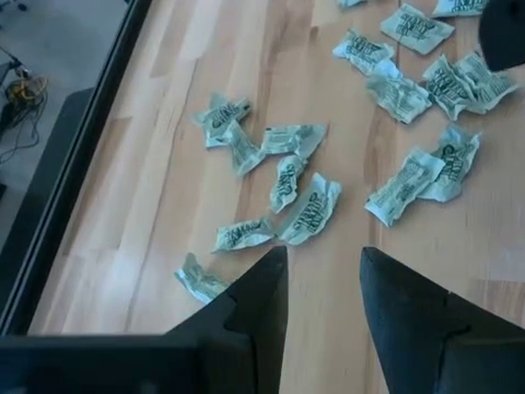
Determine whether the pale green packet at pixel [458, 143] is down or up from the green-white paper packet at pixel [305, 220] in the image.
up
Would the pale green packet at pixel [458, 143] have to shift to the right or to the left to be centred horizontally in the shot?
left
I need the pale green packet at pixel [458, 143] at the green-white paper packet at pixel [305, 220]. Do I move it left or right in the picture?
left
